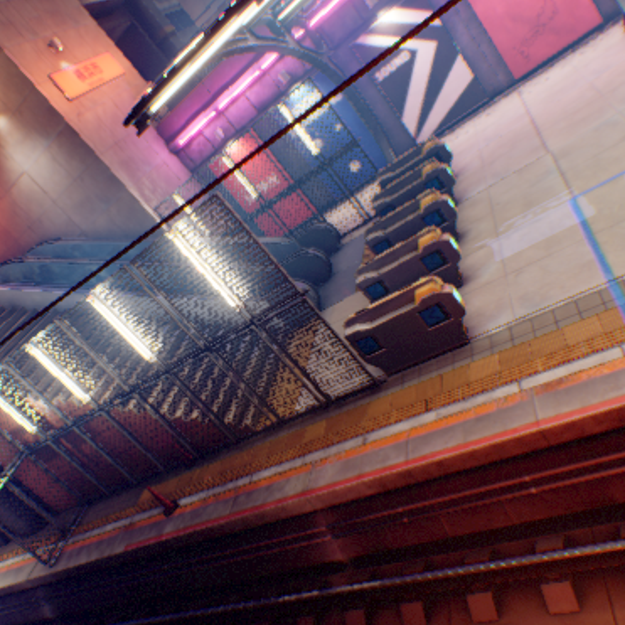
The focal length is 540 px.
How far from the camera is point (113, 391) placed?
44.3 feet

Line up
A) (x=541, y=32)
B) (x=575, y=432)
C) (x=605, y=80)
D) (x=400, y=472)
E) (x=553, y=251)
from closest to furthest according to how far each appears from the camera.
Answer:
1. (x=575, y=432)
2. (x=400, y=472)
3. (x=553, y=251)
4. (x=605, y=80)
5. (x=541, y=32)

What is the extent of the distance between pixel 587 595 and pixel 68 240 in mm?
19716

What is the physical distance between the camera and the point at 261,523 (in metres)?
10.3

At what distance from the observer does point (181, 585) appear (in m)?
11.7

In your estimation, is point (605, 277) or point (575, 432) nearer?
point (575, 432)

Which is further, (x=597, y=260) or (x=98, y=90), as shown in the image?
(x=98, y=90)

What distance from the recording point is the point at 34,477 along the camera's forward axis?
1556 cm

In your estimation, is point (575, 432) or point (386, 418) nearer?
point (575, 432)

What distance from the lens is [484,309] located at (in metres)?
10.7

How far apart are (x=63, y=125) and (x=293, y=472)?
1482 centimetres

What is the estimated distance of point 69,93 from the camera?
724 inches

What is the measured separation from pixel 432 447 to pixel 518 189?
7533 millimetres

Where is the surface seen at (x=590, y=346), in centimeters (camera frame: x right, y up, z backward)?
(386, -49, -839)

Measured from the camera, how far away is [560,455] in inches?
315

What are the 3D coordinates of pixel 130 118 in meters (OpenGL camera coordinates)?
(-2.67, 2.81, -7.55)

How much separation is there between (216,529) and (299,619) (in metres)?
2.54

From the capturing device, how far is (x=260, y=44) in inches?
526

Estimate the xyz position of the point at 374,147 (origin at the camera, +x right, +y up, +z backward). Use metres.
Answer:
(2.17, 6.19, -20.99)

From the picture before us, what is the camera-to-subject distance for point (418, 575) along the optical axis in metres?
8.16

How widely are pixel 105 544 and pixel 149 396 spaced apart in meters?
3.83

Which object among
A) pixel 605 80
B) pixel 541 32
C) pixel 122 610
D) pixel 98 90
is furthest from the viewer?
pixel 98 90

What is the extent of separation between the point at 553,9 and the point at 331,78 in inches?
270
